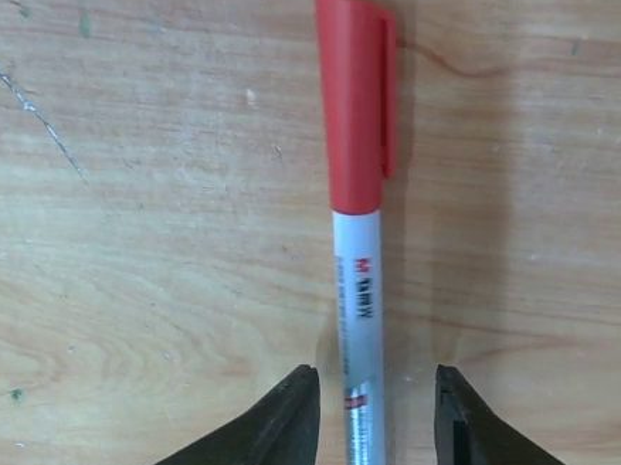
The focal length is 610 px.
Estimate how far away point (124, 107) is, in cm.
12.7
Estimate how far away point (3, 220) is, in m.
0.139
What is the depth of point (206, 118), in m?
0.128
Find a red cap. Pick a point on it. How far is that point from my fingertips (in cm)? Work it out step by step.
Where the fingertips would meet: pixel (376, 381), depth: about 14.9 cm
Red cap: pixel (355, 24), depth: about 11.1 cm
Ahead = object depth - fingertip depth = 11.1 - 14.9 = -3.8 cm
Right of the fingertips: about -0.2 cm
Down from the fingertips: about -7.0 cm
Distance = sqrt(ahead^2 + right^2 + down^2) = sqrt((-3.8)^2 + (-0.2)^2 + (-7.0)^2) = 8.0 cm
